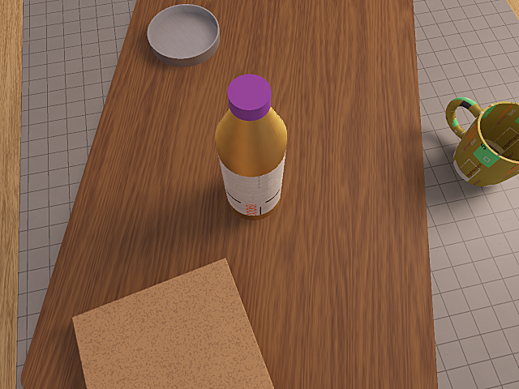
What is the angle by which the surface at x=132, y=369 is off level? Approximately 0°
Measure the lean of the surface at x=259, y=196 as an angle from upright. Approximately 0°
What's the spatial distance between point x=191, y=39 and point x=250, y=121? Approximately 11.7in
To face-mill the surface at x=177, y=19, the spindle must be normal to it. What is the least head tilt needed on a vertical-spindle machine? Approximately 1°
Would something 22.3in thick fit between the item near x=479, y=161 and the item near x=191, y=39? Nope
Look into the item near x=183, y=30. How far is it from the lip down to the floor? Approximately 0.5in
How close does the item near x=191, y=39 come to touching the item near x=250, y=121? Approximately 6.6in
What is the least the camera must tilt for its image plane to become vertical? Approximately 67°
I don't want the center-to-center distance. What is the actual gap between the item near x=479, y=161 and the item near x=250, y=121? Approximately 7.8in
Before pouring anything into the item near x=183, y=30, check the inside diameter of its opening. Approximately 3.5in
